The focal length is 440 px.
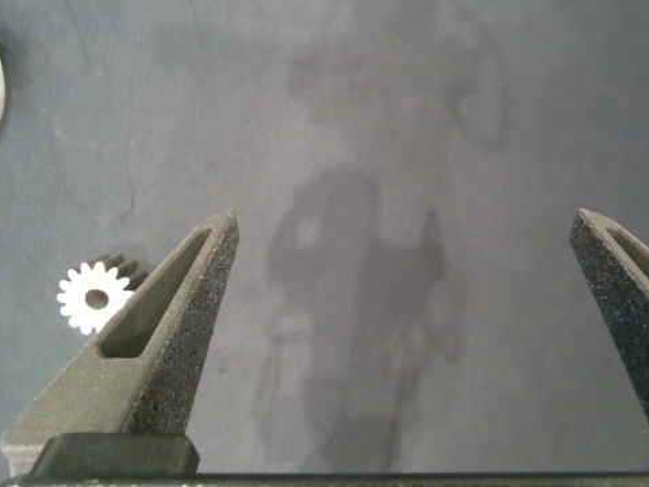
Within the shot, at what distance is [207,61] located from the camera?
0.31 m

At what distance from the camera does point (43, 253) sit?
1.099ft

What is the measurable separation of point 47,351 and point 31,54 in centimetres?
21.1

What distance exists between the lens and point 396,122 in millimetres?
317

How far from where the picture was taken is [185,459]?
65mm

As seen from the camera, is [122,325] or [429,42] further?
[429,42]

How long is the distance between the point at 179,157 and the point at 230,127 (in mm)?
42

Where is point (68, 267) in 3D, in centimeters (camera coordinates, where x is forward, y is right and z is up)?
(33.6, -18.5, -1.7)

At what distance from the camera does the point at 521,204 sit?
0.33m

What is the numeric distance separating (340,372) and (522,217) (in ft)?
0.61

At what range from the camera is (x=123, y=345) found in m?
0.09

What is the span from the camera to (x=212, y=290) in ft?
0.37

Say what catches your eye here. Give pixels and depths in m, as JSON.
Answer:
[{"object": "larger gear", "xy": [92, 294], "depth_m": 0.314}]

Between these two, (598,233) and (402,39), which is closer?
(598,233)

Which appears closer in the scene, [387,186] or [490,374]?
[387,186]

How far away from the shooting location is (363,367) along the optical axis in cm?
34.7

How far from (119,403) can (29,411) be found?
0.01m

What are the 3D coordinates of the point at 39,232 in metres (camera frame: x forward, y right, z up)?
(0.333, -0.203, 0.008)
